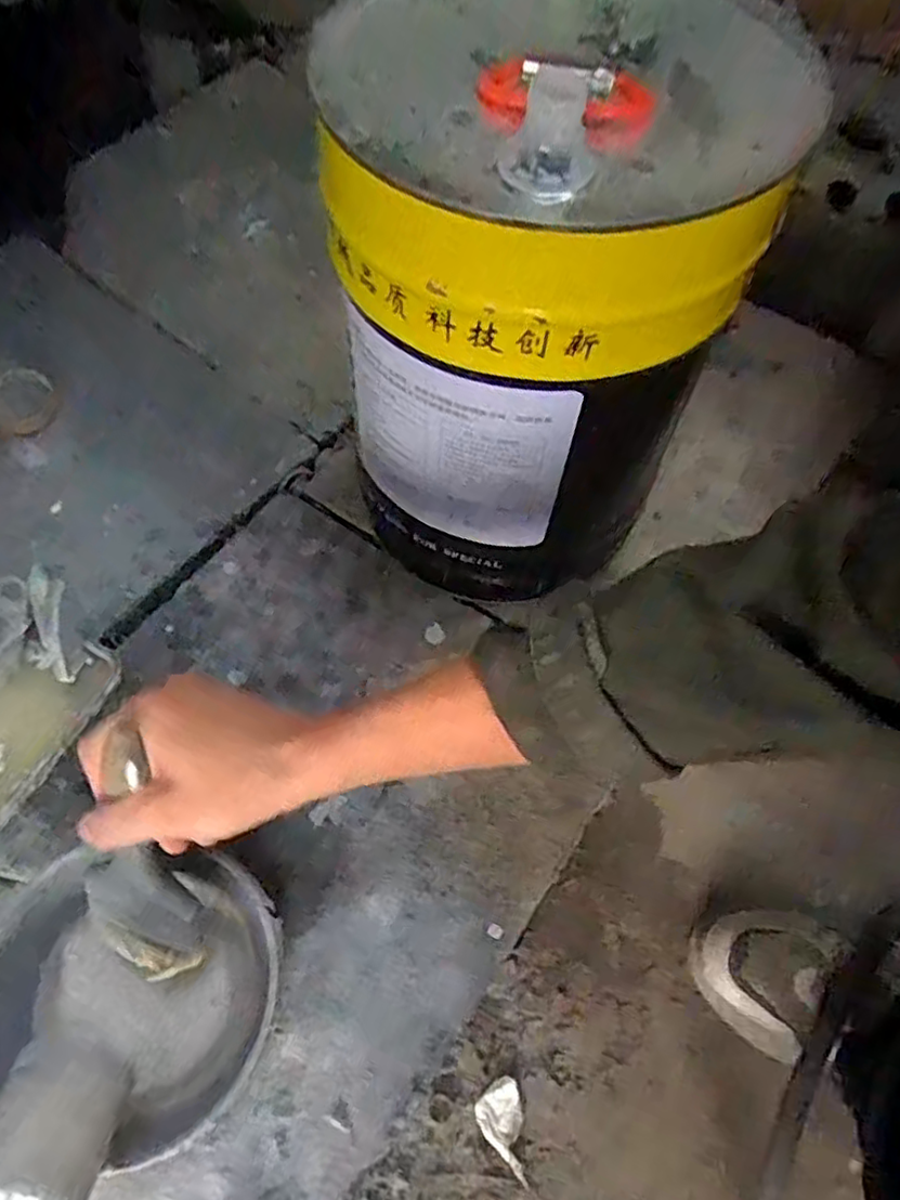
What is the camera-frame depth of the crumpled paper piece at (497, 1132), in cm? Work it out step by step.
Opposite edges: (513, 1078), (518, 1183)
Actual size across the line of sight ~ 7.4 cm
Size in the image = sqrt((518 - 513)**2 + (1183 - 1078)**2) = 105 px
Focal length ~ 700 px
Distance from the camera = focal length * actual size / size in the image = 700 * 7.4 / 105 = 49.3 cm
